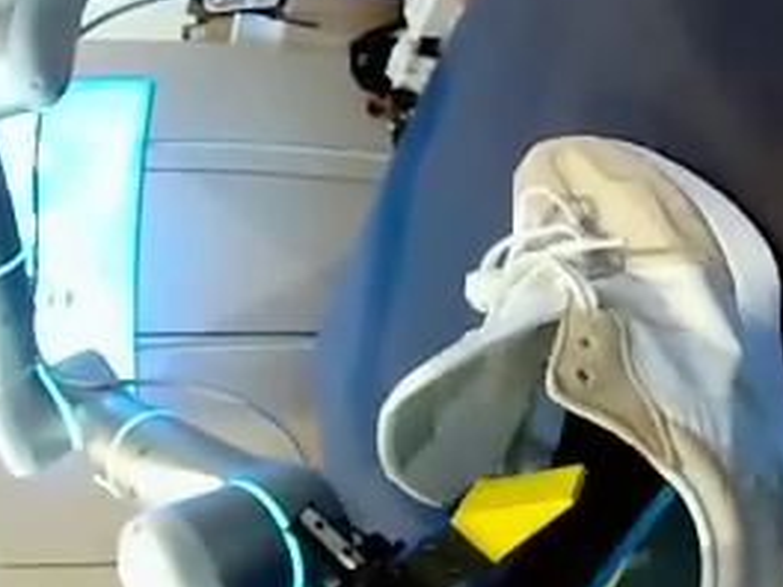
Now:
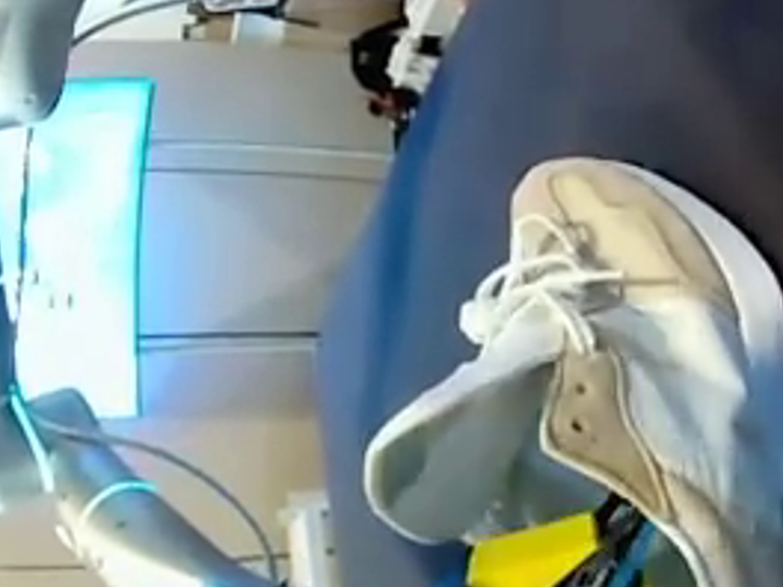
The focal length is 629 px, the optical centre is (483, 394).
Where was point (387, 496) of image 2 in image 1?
[398, 459]
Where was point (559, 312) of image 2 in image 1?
[563, 276]
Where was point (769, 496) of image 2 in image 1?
[767, 456]
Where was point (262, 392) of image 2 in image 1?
[260, 389]
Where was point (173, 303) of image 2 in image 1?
[172, 302]
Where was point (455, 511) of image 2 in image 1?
[461, 474]
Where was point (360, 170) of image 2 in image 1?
[358, 170]
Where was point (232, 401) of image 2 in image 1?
[230, 400]
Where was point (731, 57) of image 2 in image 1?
[725, 42]
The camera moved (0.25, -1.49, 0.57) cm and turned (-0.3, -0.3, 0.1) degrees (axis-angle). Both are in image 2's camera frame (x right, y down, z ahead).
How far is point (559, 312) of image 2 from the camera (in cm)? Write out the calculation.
Match in image 1: (563, 276)
Lens distortion: small
Without the rotation = (563, 276) rotated by (0.3, 0.3, -0.1) degrees = (566, 272)
Disparity in y = 272 - 312 = -40 px
Pixels from centre = 272 - 394 = -122 px
Depth = (focal length * move down - pixels from centre * move ahead) / disparity = (629 * (-1.49) - (-122) * 0.57) / (-40) = (-937.21 - (-69.54)) / (-40) = -867.67 / (-40) = 21.7 cm
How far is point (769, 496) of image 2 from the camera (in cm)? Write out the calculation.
Match in image 1: (767, 456)
Lens distortion: too large to triangulate
Depth ~ 18.5 cm
